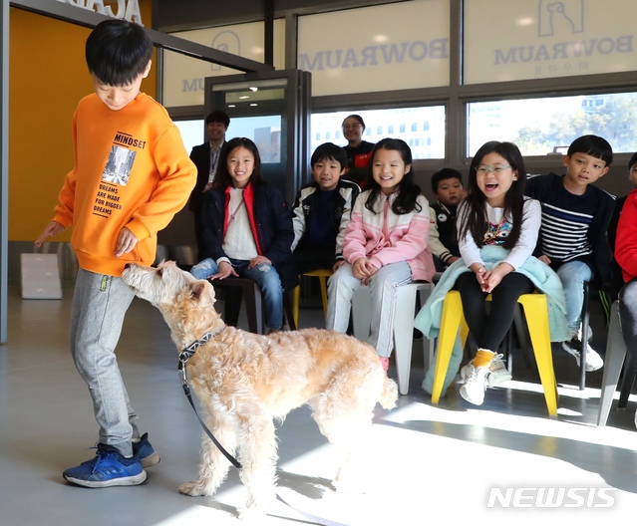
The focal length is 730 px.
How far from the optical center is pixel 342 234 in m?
4.14

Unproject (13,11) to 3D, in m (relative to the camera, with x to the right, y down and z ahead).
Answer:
(-4.04, -3.33, 9.68)

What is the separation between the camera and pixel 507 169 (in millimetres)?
3533

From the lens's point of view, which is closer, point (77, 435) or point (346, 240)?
point (77, 435)

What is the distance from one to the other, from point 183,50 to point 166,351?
118 inches

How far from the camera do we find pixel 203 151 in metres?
6.64

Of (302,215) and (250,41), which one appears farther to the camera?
(250,41)

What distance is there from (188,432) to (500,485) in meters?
1.20

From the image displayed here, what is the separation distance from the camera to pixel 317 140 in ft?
24.8

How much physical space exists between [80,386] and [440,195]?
103 inches

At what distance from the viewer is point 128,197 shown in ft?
7.37

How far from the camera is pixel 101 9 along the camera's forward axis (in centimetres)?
558

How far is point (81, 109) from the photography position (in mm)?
2342

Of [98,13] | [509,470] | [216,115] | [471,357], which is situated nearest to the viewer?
[509,470]

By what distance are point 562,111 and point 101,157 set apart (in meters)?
5.11

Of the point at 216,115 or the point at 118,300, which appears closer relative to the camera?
the point at 118,300

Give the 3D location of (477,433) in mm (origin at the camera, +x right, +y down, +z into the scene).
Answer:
(634, 680, 2908)

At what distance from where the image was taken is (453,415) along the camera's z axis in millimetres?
3193

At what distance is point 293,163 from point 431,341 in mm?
3726

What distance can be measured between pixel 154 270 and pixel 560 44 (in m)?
5.27

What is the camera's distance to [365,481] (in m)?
2.28

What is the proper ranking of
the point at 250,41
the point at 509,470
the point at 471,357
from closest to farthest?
the point at 509,470
the point at 471,357
the point at 250,41

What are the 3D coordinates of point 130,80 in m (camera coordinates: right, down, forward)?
(-0.56, -0.54, 2.15)
